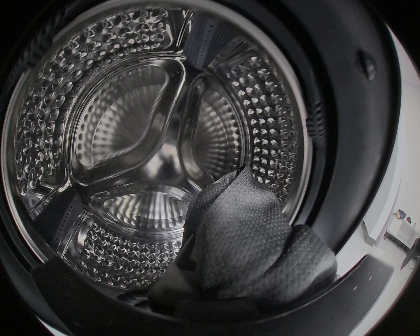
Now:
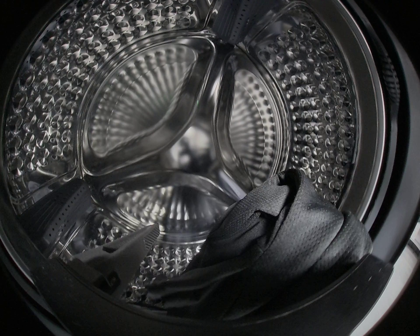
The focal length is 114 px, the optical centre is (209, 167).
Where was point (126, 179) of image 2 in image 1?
[111, 188]
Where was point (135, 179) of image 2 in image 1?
[118, 188]
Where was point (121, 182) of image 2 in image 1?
[106, 191]
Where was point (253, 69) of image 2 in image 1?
[220, 88]
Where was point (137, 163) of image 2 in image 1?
[119, 174]
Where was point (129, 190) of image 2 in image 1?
[113, 197]
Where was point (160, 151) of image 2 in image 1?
[139, 164]
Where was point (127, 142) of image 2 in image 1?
[110, 158]
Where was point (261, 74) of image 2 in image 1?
[227, 93]
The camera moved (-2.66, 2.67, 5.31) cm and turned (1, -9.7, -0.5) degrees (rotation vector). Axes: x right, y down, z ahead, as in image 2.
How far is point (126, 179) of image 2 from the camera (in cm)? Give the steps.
Match in image 1: (111, 188)
Lens distortion: too large to triangulate
Depth ≈ 20.3 cm
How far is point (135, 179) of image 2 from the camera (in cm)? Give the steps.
Match in image 1: (118, 188)
Lens distortion: too large to triangulate
Depth ≈ 20.7 cm
